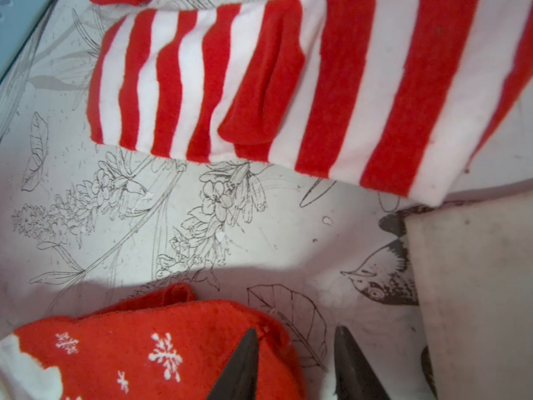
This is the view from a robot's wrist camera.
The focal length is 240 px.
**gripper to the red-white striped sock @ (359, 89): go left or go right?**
Right.

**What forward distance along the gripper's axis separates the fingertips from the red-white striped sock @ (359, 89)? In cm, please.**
3.3 centimeters.

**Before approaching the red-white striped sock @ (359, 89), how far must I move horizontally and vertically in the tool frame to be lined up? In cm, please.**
Right 2.3 centimeters and up 8.4 centimeters.

